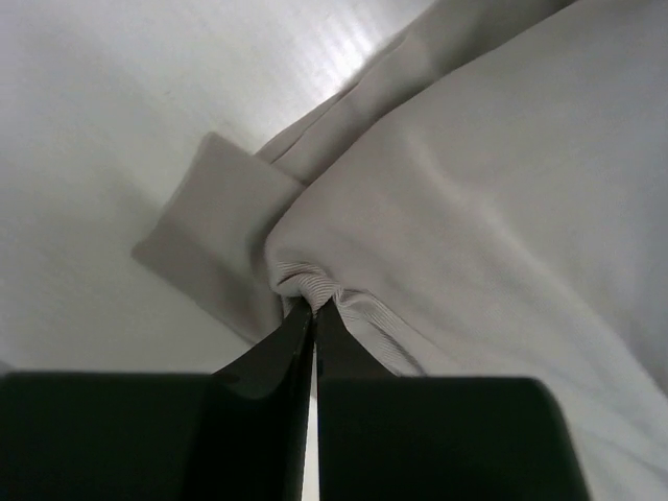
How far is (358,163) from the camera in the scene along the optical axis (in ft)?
0.479

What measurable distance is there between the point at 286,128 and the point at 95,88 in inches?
2.31

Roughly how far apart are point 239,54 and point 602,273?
0.182 m

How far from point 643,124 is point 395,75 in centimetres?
10.9

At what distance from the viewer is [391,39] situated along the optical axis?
0.136 metres

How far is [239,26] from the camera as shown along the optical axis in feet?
0.408

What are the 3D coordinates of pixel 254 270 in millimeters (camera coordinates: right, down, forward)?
(-30, 5, 154)

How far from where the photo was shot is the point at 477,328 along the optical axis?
7.15 inches

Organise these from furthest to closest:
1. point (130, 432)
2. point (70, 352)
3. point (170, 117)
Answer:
point (70, 352), point (170, 117), point (130, 432)

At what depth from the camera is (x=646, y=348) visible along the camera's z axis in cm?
20.9

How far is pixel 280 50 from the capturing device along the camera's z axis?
130 mm

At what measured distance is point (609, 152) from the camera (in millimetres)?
168

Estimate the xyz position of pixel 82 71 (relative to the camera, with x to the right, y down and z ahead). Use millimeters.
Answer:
(-74, -55, 119)

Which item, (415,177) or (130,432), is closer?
(130,432)

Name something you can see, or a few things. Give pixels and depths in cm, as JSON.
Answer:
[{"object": "trousers", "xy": [480, 188], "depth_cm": 15.9}]

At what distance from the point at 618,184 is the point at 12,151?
22.7cm

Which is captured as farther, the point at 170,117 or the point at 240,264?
the point at 240,264

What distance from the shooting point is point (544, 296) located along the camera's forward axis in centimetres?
18.4
